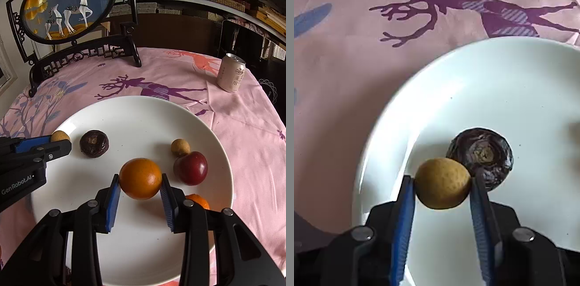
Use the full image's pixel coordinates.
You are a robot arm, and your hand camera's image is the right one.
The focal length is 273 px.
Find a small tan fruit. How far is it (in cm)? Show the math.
Pixel: (442, 189)
Opposite edges: (414, 183), (470, 183)
Span in pixels = 470 - 414 = 56 px
True span ≈ 2.4 cm
Distance from the camera = focal length * true span / span in pixels = 273 * 2.4 / 56 = 11.7 cm
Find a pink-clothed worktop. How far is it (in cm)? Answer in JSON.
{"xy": [299, 80], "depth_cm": 20.0}
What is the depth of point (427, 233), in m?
0.149
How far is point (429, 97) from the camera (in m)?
0.175
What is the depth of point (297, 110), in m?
0.187
